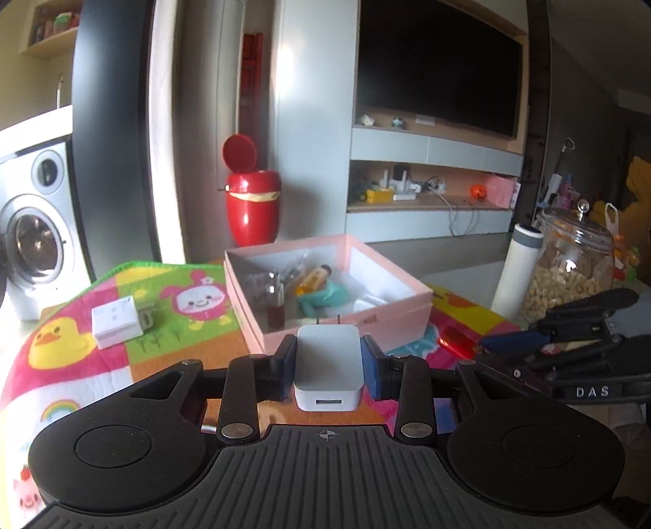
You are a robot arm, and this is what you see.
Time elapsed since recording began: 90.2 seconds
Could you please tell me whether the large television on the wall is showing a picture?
No, it isn't.
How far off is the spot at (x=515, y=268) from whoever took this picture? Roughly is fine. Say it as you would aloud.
fifty-one centimetres
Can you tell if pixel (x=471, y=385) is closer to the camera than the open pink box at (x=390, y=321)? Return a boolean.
true
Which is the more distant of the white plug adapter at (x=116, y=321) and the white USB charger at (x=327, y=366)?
the white plug adapter
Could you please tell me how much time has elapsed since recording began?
90.2 seconds
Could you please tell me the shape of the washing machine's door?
Round
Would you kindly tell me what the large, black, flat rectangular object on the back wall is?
It is a television.
